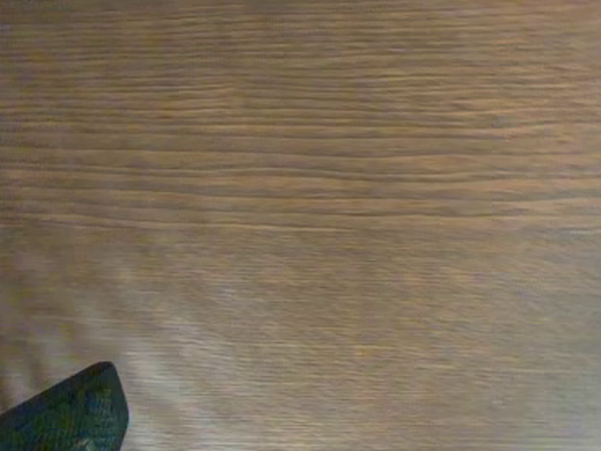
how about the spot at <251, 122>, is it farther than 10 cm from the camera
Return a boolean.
true
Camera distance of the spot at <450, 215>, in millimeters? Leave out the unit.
213
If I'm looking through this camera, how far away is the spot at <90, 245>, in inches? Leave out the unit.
10
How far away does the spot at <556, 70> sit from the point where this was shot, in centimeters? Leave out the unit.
19
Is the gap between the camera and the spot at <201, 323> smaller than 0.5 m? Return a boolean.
true
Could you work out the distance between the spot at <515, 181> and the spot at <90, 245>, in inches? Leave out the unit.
8
